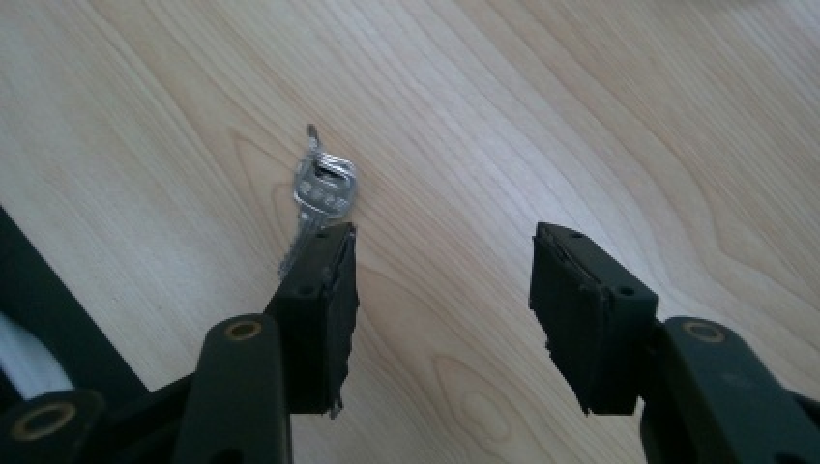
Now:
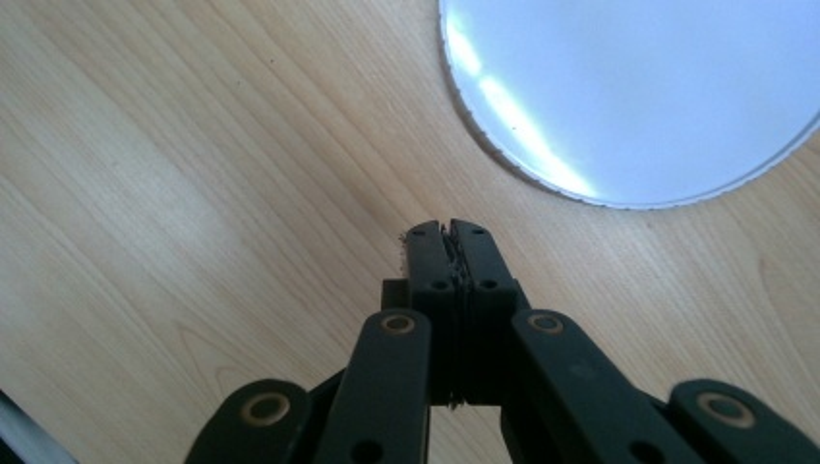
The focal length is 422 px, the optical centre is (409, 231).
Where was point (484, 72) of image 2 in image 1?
out of view
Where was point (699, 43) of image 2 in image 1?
out of view
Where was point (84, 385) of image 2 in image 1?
[110, 209]
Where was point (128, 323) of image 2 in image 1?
[174, 132]
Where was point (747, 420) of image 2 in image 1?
on the gripper
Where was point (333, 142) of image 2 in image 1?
out of view
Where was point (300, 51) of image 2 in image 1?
out of view
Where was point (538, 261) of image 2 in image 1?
[637, 49]
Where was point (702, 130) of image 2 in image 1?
out of view
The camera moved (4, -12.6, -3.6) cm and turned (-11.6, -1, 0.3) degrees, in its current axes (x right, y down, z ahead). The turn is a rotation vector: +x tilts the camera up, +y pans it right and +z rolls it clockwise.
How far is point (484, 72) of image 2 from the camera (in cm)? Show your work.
Match in image 1: out of view, so can't triangulate
Depth ~ 17.4 cm
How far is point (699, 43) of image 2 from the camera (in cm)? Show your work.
Match in image 1: out of view, so can't triangulate
Depth ~ 17.0 cm
